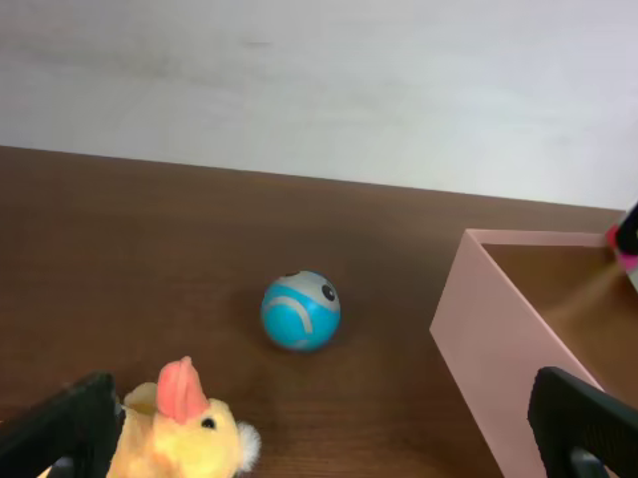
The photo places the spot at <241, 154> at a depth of 60.7 centimeters.
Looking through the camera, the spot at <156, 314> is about 34.4 centimeters away.
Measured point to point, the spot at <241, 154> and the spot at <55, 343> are 36.5 centimeters apart.
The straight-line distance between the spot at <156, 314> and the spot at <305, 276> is 12.7 centimeters.
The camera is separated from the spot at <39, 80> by 54.5 centimeters.
